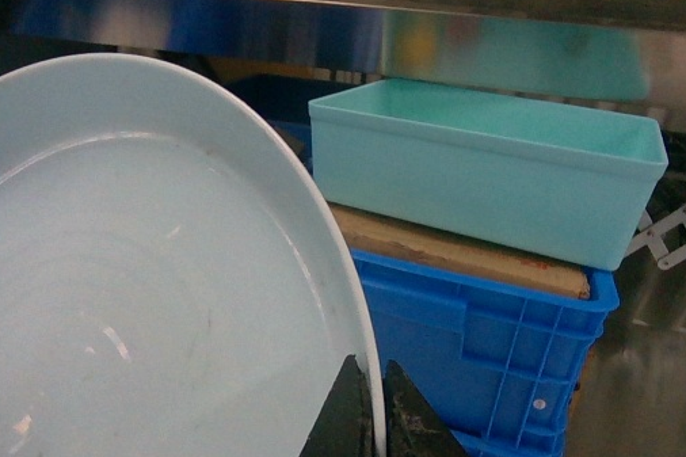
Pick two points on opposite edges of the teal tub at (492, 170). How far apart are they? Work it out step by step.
Real size ≈ 30.0 cm
Endpoints: (314, 141), (648, 197)
Apparent size = √((648 − 314)² + (197 − 141)²) = 339 px
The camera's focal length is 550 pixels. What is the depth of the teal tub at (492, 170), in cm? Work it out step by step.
Distance = focal length × real size / apparent size = 550 × 30.0 / 339 = 48.7 cm
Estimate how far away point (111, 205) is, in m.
0.140
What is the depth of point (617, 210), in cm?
44.6
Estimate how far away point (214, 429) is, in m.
0.115
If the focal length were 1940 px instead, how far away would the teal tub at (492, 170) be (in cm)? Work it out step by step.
Distance = focal length × real size / apparent size = 1940 × 30.0 / 339 = 171.7 cm
